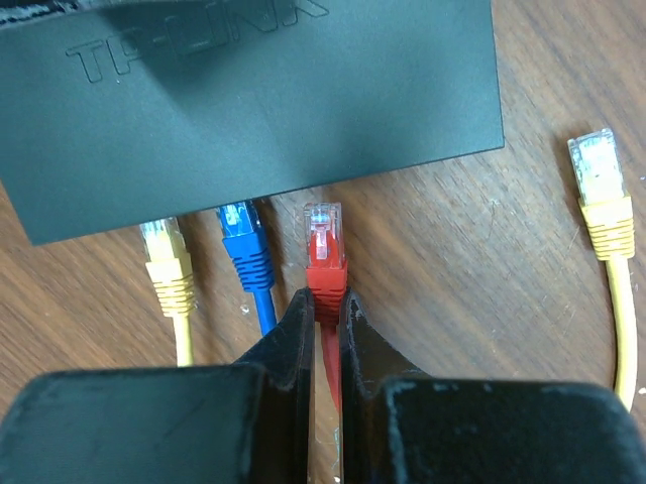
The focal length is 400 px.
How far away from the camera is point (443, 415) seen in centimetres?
3.2

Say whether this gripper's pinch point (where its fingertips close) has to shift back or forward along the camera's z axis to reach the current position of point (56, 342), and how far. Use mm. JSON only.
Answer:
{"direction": "forward", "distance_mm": 32}

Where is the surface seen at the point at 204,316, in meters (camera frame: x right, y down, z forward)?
(-0.053, 0.029, 0.167)

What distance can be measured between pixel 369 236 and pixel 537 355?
0.082 metres

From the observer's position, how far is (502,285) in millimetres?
148

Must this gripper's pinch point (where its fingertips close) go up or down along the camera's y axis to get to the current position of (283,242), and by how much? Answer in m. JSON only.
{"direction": "up", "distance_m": 0.020}

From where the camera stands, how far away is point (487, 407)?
32mm

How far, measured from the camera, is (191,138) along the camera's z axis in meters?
0.119

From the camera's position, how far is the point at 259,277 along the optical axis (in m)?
0.141

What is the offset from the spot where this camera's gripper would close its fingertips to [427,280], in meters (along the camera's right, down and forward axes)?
(0.038, -0.006, 0.001)

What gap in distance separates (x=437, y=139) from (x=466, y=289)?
0.211 feet

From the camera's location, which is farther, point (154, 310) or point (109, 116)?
point (154, 310)

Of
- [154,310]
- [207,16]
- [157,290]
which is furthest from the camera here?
[154,310]

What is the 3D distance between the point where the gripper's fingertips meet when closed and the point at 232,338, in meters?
0.050

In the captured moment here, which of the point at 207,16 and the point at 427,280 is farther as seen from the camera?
the point at 427,280

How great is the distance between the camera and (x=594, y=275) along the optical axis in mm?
142

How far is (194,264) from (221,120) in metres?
0.066

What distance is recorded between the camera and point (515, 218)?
0.139 metres

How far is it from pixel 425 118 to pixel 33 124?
12.0cm

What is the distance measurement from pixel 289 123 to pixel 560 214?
98 mm

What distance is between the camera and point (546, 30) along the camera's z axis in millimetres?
120

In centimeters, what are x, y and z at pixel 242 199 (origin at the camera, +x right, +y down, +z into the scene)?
(-2.7, -1.5, 12.3)

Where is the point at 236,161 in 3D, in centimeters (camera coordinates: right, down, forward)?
(-2.8, -2.6, 11.9)

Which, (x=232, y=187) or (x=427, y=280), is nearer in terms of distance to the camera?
(x=232, y=187)

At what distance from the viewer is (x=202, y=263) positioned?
159mm

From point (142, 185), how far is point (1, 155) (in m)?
0.048

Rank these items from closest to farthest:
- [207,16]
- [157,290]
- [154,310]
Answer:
1. [207,16]
2. [157,290]
3. [154,310]
